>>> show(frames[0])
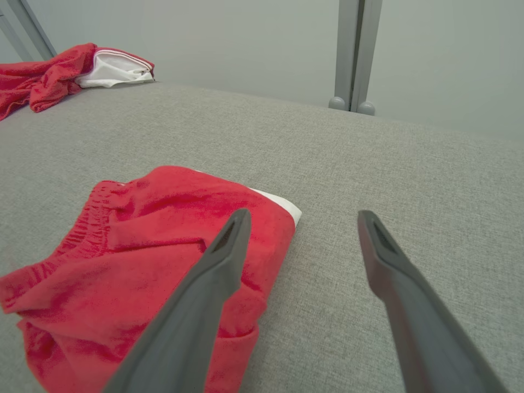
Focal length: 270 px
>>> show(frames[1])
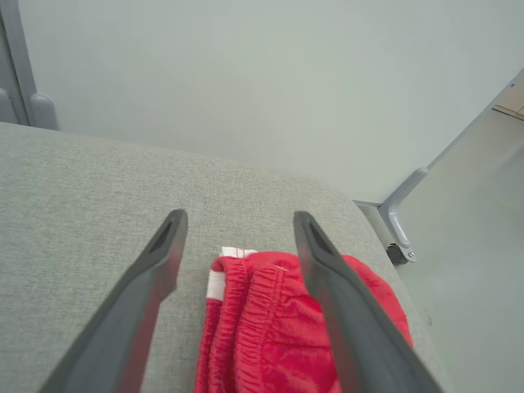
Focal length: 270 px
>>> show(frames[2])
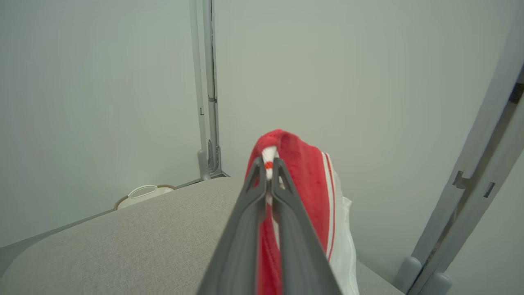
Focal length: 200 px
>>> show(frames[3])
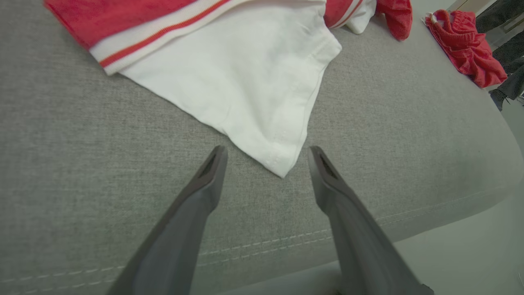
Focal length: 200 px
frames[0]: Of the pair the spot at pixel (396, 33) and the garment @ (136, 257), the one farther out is the spot at pixel (396, 33).
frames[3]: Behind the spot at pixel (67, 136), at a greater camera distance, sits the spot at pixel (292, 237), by 0.033 m.
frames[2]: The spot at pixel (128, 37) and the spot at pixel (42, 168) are 0.554 m apart.
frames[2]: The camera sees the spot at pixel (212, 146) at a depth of 1.126 m.
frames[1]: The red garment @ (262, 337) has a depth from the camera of 0.155 m.
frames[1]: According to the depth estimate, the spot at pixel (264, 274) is 0.167 m from the camera.
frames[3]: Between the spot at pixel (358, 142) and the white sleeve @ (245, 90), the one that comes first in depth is the white sleeve @ (245, 90).
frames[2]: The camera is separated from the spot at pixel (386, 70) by 0.474 m.
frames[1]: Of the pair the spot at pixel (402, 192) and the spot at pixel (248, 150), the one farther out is the spot at pixel (402, 192).
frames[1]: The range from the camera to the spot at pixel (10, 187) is 0.190 m.
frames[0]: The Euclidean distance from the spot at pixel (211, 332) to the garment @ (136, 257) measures 0.090 m.
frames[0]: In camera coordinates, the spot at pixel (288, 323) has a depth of 0.172 m.
